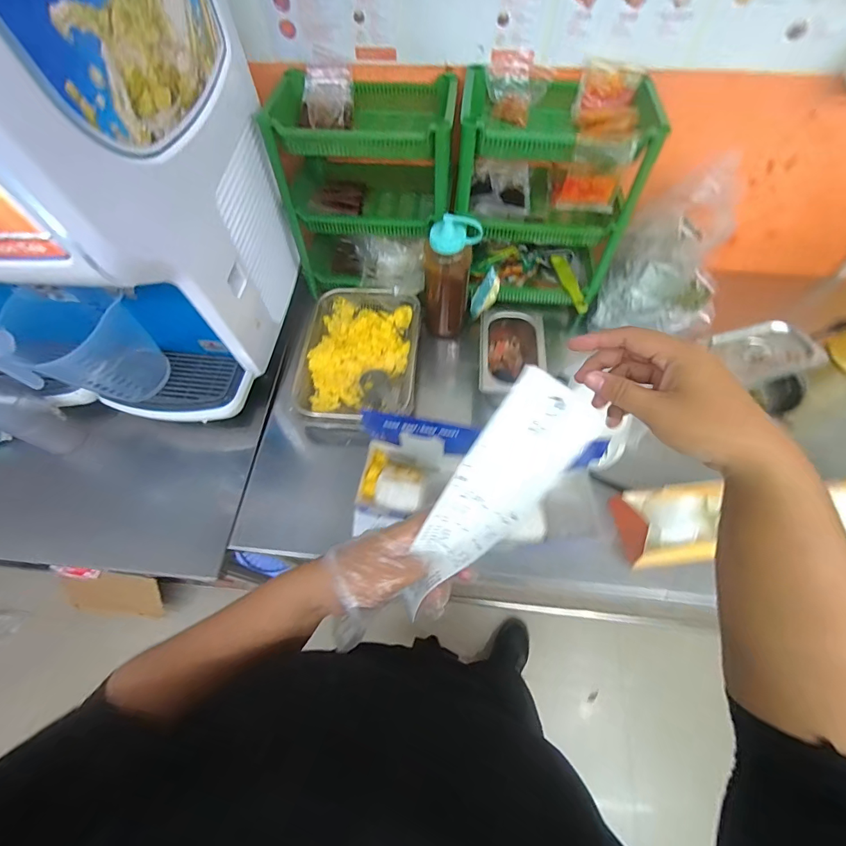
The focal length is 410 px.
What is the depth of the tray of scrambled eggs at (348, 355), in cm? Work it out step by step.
Opposite edges: (356, 288), (356, 421)
Physical size ≈ 25.4 cm
Apparent size = 421 − 288 = 133 px
Distance = focal length × physical size / apparent size = 410 × 25.4 / 133 = 78.3 cm
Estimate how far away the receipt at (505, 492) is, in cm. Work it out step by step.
Opposite edges: (577, 384), (414, 619)
Physical size ≈ 24.8 cm
Apparent size = √((577 − 414)² + (619 − 384)²) = 286 px
Distance = focal length × physical size / apparent size = 410 × 24.8 / 286 = 35.6 cm
